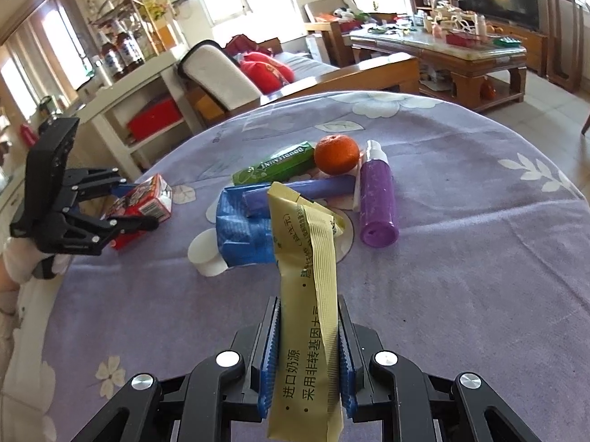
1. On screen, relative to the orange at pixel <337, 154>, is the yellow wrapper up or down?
Down.
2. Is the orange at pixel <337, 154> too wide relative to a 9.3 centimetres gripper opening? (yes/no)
No.
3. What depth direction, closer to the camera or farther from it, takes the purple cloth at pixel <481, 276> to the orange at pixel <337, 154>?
Farther.
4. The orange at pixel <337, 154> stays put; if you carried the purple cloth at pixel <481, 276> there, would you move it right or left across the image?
Left.
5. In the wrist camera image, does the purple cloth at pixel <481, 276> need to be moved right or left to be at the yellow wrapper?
Left.
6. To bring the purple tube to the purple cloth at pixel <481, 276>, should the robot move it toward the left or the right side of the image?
Right.
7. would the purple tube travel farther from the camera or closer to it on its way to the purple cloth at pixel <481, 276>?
Closer.
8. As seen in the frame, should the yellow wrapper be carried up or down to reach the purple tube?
Up.
